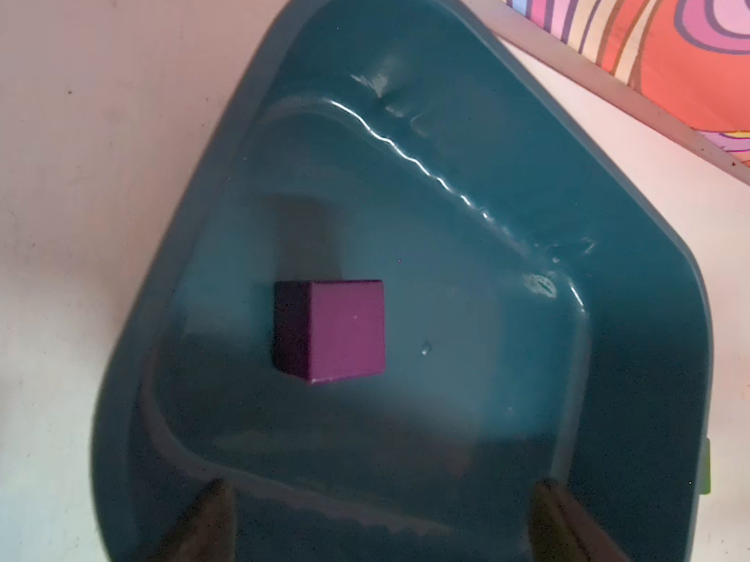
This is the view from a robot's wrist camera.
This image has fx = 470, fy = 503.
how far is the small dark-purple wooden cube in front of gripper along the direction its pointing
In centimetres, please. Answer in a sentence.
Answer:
The small dark-purple wooden cube is 6.2 cm ahead.
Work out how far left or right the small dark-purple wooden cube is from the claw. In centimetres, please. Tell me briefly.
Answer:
1.3 cm to the left or so.
